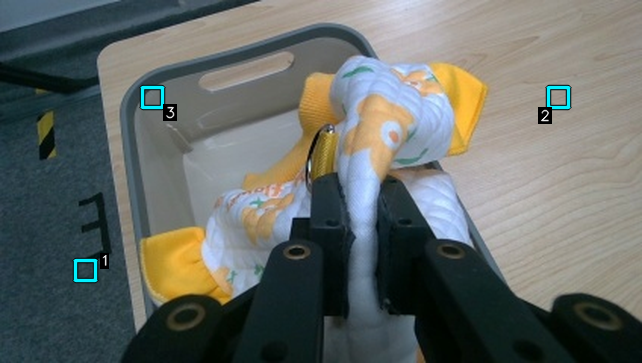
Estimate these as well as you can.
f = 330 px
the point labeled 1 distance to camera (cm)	88.6
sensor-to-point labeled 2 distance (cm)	34.1
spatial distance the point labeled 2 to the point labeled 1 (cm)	109.3
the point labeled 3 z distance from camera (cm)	26.0
